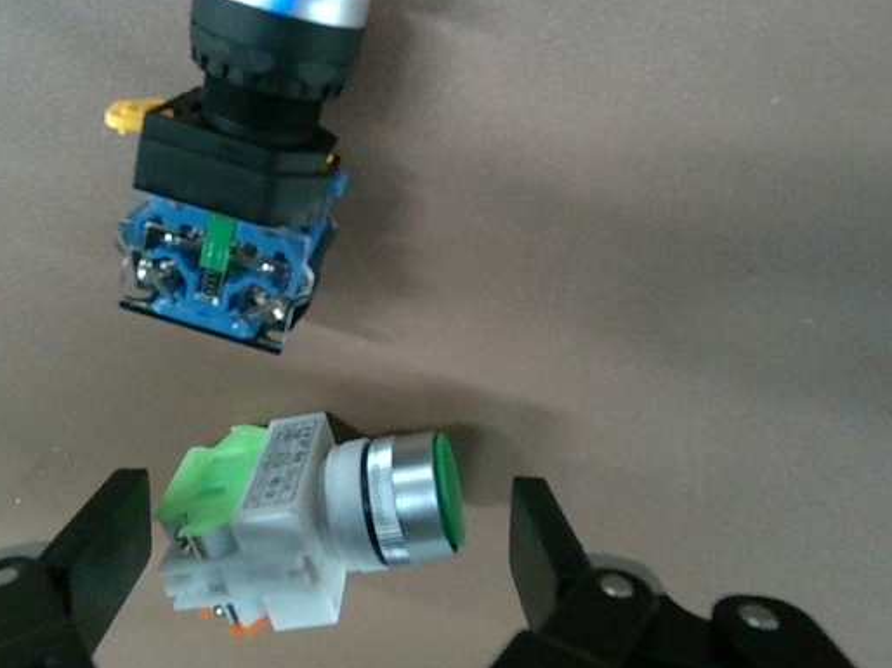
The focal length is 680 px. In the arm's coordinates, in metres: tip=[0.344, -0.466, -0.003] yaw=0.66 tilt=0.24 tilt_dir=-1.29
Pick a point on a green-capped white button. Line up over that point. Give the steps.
Green-capped white button: at (318, 516)
Spot straight below the gripper: (331, 520)
Gap right in the picture ≈ 0.002 m
Gap up in the picture ≈ 0.020 m
Picture right, in the arm's axes = (cos(yaw), sin(yaw)) = (cos(0.66), sin(0.66)) = (0.790, 0.613)
Picture up, in the arm's axes = (-sin(yaw), cos(yaw)) = (-0.613, 0.790)
Move = gap right · picture right + gap up · picture up = 0.002 · (0.790, 0.613) + 0.020 · (-0.613, 0.790) = (-0.011, 0.017) m
New position = tip + move = (0.344, -0.466) + (-0.011, 0.017) = (0.333, -0.449) m
Length of the move = √((-0.011)² + 0.017²) = 0.02025 m
Lined up before the move (within 0.02 m)? 0.02025 ≥ 0.02, so no
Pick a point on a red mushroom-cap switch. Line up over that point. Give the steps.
Red mushroom-cap switch: at (249, 146)
Spot straight below the gripper: (331, 520)
Gap right in the picture ≈ -0.006 m
Gap up in the picture ≈ 0.095 m
Picture right, in the arm's axes = (cos(yaw), sin(yaw)) = (cos(0.66), sin(0.66)) = (0.790, 0.613)
Picture up, in the arm's axes = (-sin(yaw), cos(yaw)) = (-0.613, 0.790)
Move = gap right · picture right + gap up · picture up = -0.006 · (0.790, 0.613) + 0.095 · (-0.613, 0.790) = (-0.063, 0.071) m
New position = tip + move = (0.344, -0.466) + (-0.063, 0.071) = (0.281, -0.395) m
Length of the move = √((-0.063)² + 0.071²) = 0.095 m
Lined up before the move (within 0.02 m)? 0.095 ≥ 0.02, so no
